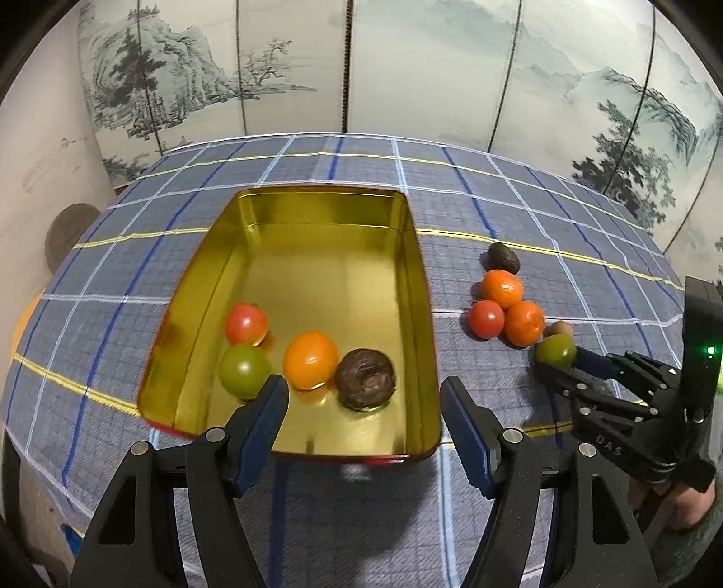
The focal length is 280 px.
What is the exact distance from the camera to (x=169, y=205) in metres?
0.325

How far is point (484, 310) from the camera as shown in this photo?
20.2 centimetres

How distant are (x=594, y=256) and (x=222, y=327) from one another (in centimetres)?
49.5

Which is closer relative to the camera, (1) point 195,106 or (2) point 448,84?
(2) point 448,84

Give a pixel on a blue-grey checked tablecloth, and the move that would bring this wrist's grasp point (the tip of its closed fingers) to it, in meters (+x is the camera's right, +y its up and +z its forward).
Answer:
(316, 520), offset (-0.027, -0.094, -0.001)

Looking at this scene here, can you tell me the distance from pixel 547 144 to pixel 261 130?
1.062 meters

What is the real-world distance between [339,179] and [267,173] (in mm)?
116

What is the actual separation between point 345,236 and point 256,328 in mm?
143

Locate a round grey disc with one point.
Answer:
(68, 231)

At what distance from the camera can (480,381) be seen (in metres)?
0.193

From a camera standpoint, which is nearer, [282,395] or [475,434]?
[475,434]

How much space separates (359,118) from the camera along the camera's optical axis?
0.738m

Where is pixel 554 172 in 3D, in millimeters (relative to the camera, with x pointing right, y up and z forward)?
(685, 476, 726)

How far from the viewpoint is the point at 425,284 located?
0.180 meters

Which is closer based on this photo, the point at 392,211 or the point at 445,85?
the point at 392,211

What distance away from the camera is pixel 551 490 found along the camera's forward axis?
134 millimetres

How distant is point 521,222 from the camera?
337mm

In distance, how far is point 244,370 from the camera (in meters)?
0.155

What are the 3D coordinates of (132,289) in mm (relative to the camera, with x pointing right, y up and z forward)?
(-250, 19, 227)
